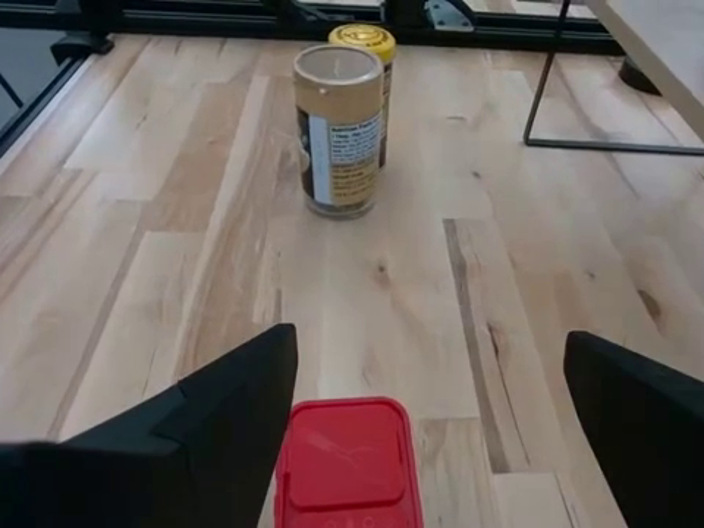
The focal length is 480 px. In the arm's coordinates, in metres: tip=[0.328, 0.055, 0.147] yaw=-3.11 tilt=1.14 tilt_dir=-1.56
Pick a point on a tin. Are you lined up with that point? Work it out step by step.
Tin: at (345, 462)
Going straight down, the gripper lands at: (411, 476)
Error right in the picture ≈ -0.023 m
Error up in the picture ≈ 0.004 m
Picture right, in the arm's axes = (cos(yaw), sin(yaw)) = (cos(-3.11), sin(-3.11)) = (-1.000, -0.032)
Picture up, in the arm's axes = (-sin(yaw), cos(yaw)) = (0.032, -1.000)
Move = error right * picture right + error up * picture up = -0.023 * (-1.000, -0.032) + 0.004 * (0.032, -1.000) = (0.023, -0.003) m
Goal = tip + move = (0.328, 0.055) + (0.023, -0.003) = (0.351, 0.052) m
Length of the move = sqrt(0.023^2 + (-0.003)^2) = 0.023 m
Lined up (within 0.02 m)? 0.023 >= 0.02, so no
